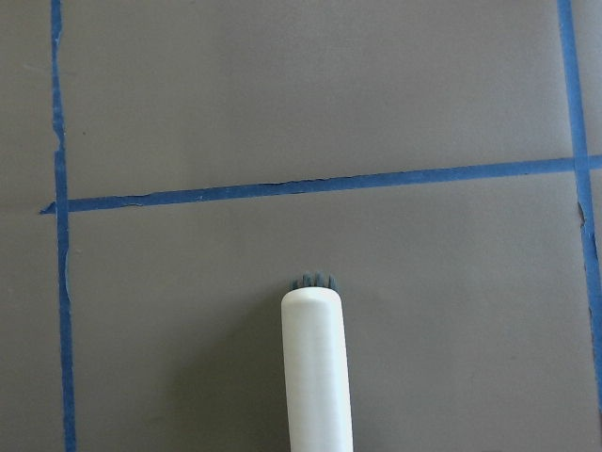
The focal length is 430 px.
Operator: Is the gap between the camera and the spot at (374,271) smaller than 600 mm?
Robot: Yep.
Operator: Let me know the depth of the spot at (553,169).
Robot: 325 mm.
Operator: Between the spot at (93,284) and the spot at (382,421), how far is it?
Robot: 248 mm.
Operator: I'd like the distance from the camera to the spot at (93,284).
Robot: 346 mm.
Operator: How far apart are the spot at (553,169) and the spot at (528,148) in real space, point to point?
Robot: 25 mm.
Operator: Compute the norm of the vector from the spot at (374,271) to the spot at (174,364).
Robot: 171 mm.
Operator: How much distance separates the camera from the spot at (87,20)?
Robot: 357 mm.
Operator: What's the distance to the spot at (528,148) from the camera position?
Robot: 327 mm.
